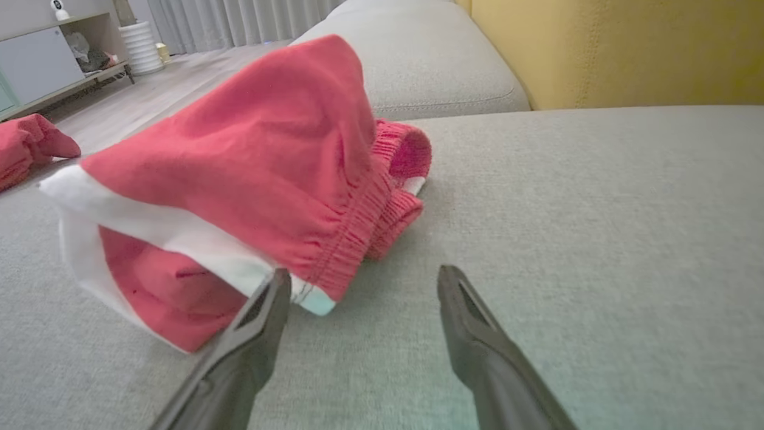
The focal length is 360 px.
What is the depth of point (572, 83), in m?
0.480
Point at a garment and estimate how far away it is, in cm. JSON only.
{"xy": [255, 153], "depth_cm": 13.8}
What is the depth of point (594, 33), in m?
0.430
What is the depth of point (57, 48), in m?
2.133
